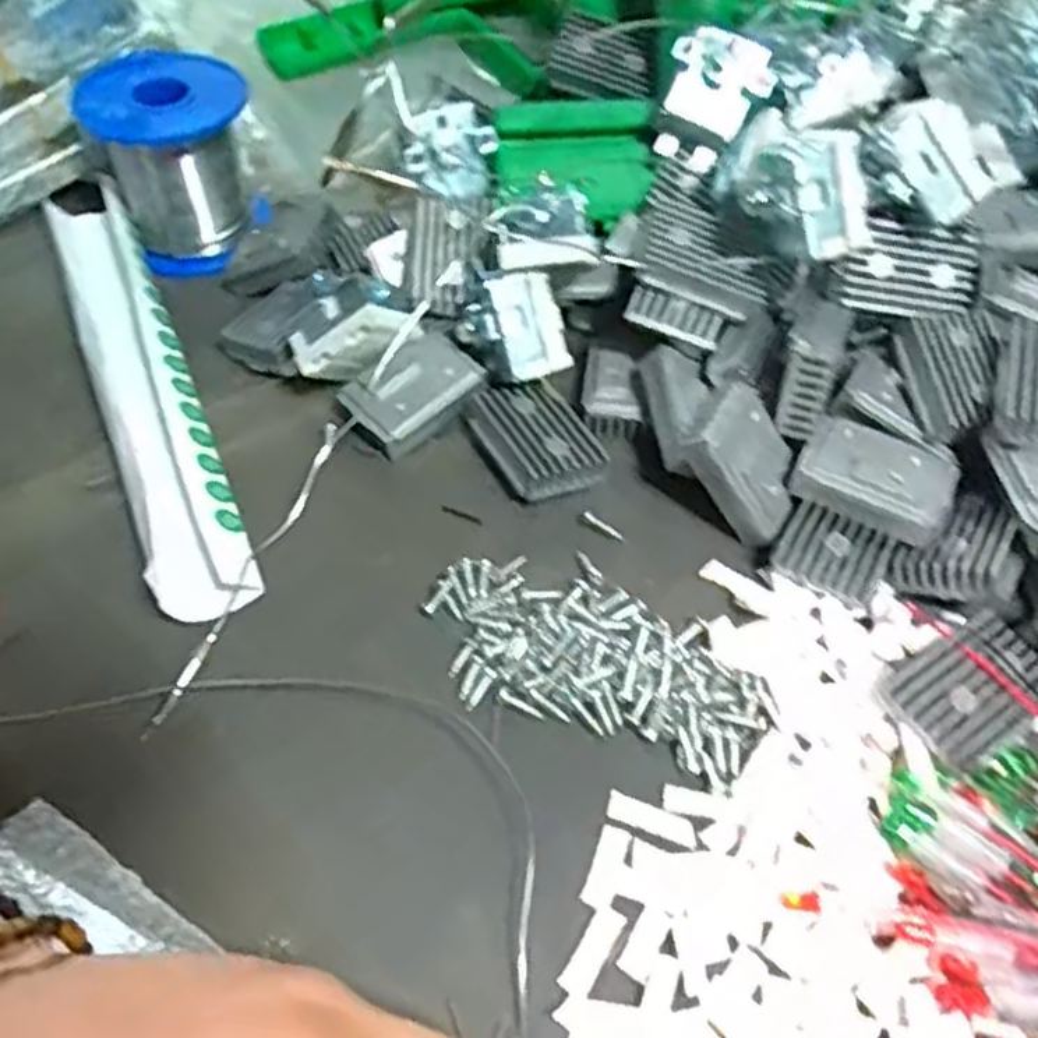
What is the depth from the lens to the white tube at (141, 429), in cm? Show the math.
Opposite edges: (69, 191), (215, 616)
Real span across the view ~ 16.3 cm
Apparent span = sqrt((215 - 69)**2 + (616 - 191)**2) = 449 px
Focal length ~ 980 px
Depth = focal length * real span / apparent span = 980 * 16.3 / 449 = 35.6 cm
